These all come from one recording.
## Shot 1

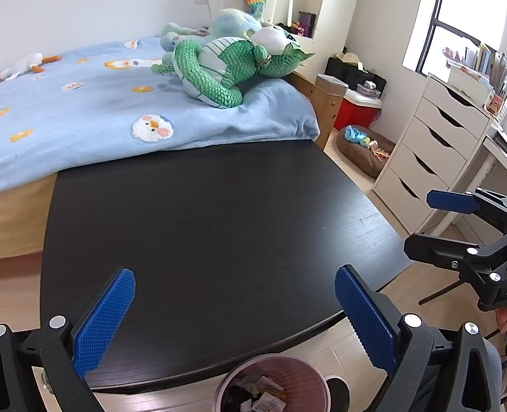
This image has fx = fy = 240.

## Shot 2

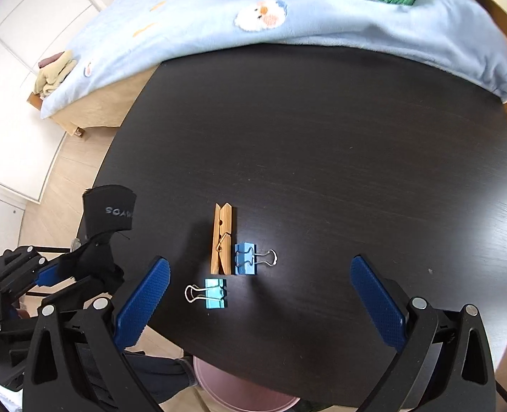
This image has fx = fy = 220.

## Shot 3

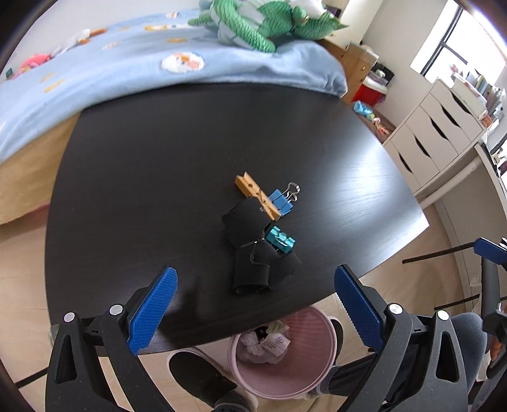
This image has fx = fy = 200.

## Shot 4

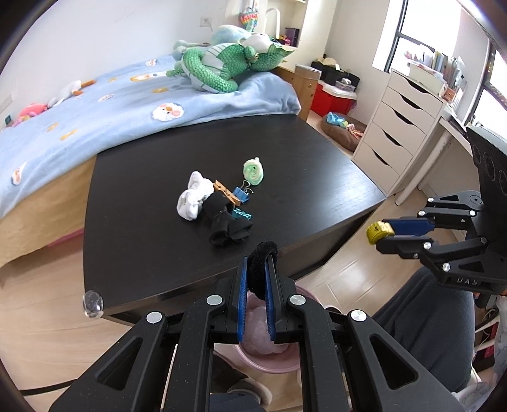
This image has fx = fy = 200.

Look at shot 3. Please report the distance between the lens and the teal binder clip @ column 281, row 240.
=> 17.8 cm
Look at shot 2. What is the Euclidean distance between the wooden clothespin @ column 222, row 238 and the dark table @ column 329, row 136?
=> 13.1 cm
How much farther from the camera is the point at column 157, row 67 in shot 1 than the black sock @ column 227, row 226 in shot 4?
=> 32.6 cm
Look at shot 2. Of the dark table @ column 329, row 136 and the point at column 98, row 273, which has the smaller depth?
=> The point at column 98, row 273
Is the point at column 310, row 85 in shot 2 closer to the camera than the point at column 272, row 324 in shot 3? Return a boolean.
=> True
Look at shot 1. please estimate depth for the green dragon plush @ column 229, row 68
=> 51.4 cm
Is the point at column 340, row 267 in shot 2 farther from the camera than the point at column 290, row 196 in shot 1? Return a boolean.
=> False
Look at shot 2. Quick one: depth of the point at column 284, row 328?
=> 15.1 cm
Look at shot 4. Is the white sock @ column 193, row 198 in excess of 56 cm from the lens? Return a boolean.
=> False
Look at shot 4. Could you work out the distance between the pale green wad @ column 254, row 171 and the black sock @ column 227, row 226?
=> 12.6 cm
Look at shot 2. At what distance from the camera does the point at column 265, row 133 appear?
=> 20.6 cm
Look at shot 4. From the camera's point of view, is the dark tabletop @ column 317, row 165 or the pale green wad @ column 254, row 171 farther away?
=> The dark tabletop
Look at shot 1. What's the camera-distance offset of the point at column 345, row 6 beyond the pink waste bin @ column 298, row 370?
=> 81.2 cm
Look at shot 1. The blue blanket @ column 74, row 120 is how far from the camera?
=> 41.7 cm
